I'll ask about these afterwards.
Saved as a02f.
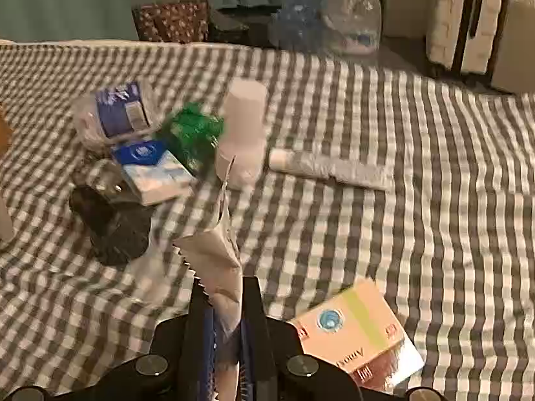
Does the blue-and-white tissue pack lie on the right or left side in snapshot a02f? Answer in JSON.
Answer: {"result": "left"}
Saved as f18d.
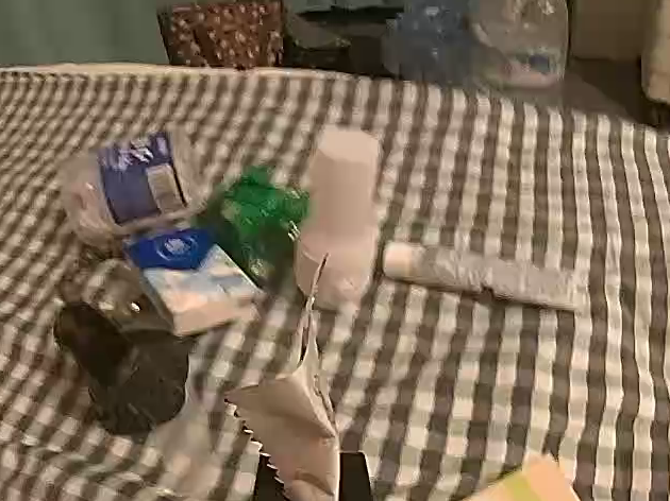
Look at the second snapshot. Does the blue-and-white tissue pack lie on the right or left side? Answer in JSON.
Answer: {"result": "left"}
